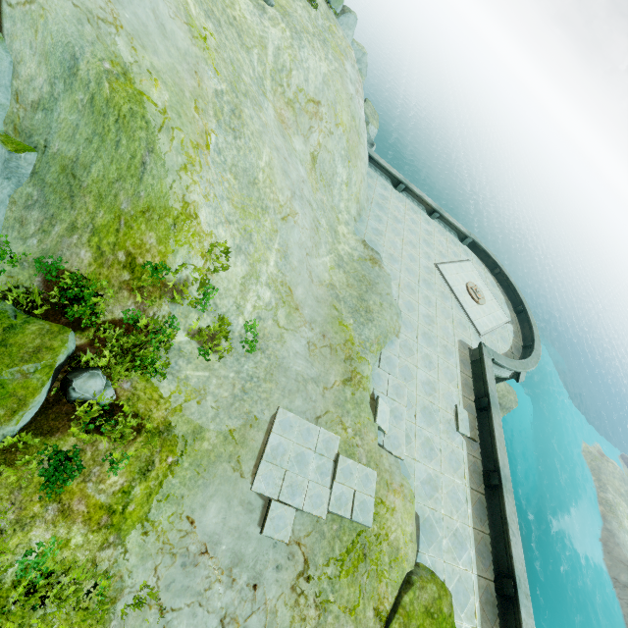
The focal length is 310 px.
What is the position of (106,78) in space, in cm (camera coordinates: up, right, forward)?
(462, -407, 615)

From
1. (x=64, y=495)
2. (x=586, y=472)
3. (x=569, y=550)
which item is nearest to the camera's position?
(x=64, y=495)

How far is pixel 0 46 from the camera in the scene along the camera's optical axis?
5.46m

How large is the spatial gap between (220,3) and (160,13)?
184 inches

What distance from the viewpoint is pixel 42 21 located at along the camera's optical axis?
550cm

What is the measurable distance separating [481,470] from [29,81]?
19.4 metres

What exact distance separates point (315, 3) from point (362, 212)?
10683mm

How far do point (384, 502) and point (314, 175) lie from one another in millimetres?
14180

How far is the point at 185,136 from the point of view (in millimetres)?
7828

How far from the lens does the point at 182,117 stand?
25.3ft

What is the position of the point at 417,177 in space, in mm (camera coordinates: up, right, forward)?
(34412, 26025, 78938)

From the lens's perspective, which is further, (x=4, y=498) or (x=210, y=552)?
(x=210, y=552)

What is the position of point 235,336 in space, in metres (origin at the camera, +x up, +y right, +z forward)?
(-0.71, -2.52, 10.12)

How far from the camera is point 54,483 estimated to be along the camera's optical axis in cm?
570

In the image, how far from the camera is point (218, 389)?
912cm

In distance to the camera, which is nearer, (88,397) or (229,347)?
(88,397)

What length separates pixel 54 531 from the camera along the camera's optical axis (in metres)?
5.61

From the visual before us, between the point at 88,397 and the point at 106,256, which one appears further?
the point at 106,256

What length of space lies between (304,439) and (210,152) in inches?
348

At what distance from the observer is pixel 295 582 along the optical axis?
26.0 ft

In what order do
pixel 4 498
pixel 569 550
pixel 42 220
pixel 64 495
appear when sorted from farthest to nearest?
pixel 569 550
pixel 42 220
pixel 64 495
pixel 4 498

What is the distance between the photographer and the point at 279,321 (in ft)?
37.2

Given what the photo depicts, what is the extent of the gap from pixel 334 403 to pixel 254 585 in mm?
5348
